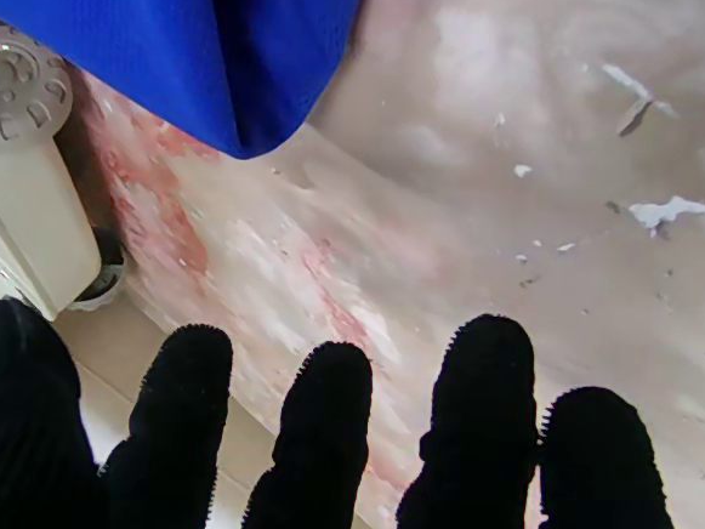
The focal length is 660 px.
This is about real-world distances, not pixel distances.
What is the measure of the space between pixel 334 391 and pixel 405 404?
0.145m

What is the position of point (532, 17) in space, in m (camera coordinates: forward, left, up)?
(0.132, -0.030, 0.043)

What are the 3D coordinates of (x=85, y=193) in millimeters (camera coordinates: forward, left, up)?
(370, 155, 43)

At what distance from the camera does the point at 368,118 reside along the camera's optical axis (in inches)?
6.96

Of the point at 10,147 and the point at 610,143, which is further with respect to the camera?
the point at 10,147

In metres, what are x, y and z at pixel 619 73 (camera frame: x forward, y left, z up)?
(0.130, -0.043, 0.032)

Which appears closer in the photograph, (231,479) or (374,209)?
(374,209)

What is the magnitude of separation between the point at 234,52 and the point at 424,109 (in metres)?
0.045

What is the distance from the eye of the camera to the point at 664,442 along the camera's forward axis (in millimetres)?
189

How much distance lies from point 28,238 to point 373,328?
185mm

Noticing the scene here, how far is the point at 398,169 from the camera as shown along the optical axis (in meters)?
0.183

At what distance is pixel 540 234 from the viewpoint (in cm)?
16.7

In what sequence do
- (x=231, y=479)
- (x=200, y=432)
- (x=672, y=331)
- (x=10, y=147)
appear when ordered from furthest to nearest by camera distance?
(x=231, y=479), (x=10, y=147), (x=672, y=331), (x=200, y=432)

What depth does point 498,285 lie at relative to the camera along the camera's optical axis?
189 millimetres

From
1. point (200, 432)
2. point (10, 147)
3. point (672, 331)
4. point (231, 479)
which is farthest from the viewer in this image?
point (231, 479)

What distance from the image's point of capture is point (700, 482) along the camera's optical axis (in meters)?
0.190

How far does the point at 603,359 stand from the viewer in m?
0.182

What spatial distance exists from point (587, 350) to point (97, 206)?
0.282 m

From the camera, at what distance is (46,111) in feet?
0.903

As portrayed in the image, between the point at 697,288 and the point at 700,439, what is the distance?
0.050m

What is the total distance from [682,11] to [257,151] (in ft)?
0.274

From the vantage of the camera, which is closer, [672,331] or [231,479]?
[672,331]

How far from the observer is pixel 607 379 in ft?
0.612
